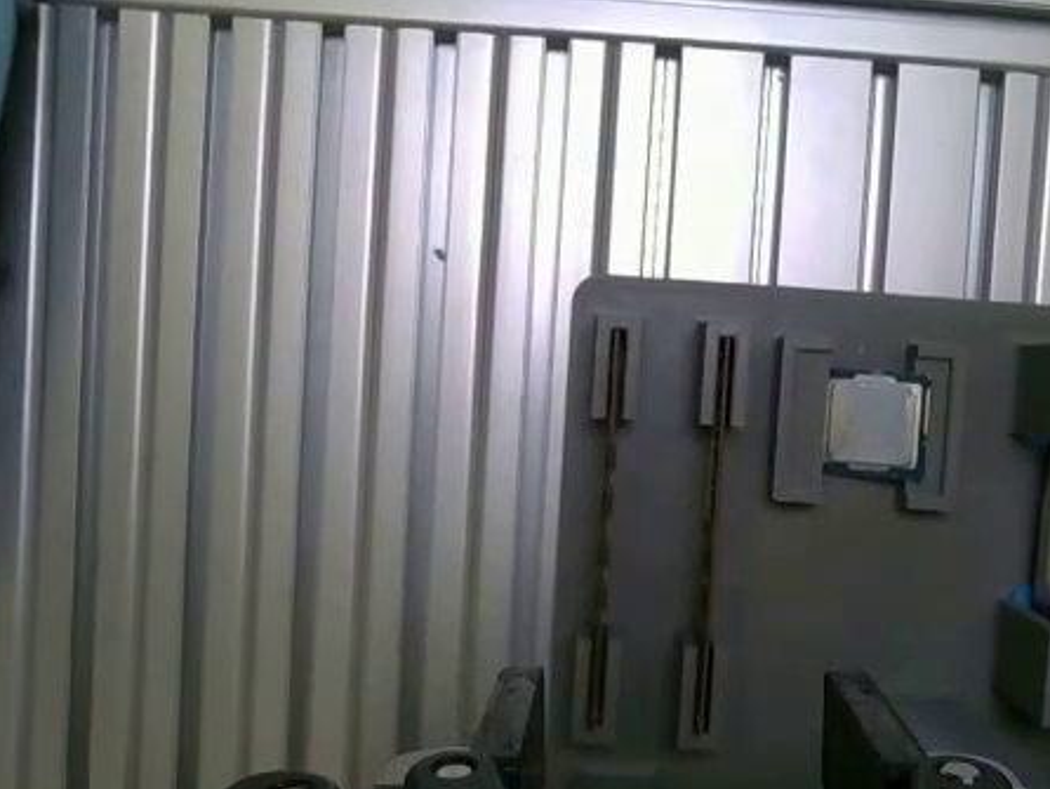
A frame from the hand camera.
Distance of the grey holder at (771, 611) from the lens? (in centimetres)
33.1 centimetres.
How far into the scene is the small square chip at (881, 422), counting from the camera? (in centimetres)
32.2 centimetres.
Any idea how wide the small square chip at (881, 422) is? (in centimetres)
3.3 centimetres.
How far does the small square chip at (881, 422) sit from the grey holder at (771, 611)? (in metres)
0.077 metres.
